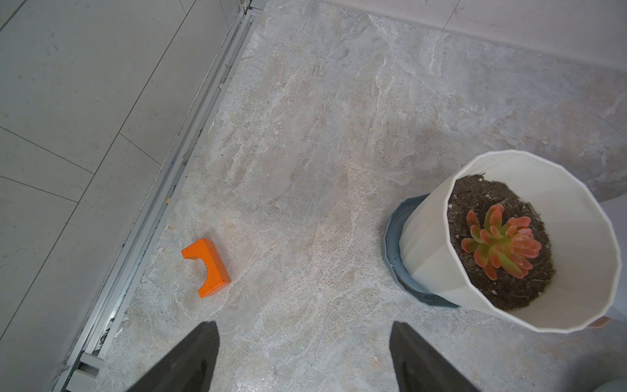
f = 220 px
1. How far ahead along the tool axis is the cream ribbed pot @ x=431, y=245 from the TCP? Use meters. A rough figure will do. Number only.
0.10
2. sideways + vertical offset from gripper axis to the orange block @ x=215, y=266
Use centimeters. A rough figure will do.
11 to the left, 9 down
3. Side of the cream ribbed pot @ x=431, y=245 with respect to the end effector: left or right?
right
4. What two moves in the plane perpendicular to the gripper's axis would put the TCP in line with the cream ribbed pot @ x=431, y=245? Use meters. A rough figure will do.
0.11 to the right, 0.03 down
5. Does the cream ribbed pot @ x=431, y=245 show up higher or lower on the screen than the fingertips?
higher
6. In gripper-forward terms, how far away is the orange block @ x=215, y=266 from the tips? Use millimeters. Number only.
140
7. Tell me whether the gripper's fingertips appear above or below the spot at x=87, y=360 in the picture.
above
